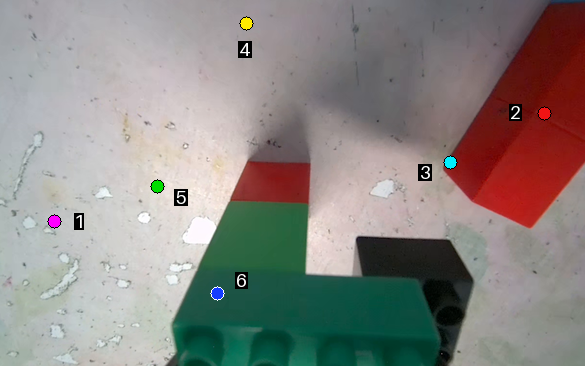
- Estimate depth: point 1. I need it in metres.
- The photo places point 1 at a depth of 0.18 metres.
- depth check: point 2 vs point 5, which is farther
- Comparing point 2 with point 5, the object at greater depth is point 5.
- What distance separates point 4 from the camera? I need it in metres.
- The depth of point 4 is 0.14 metres.
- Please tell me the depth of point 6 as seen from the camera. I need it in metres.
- From the viewpoint of this photo, point 6 is 0.08 metres away.
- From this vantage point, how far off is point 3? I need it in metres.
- Looking through the camera, point 3 is about 0.16 metres away.
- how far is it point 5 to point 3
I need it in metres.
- The Euclidean distance from point 5 to point 3 measures 0.15 metres.
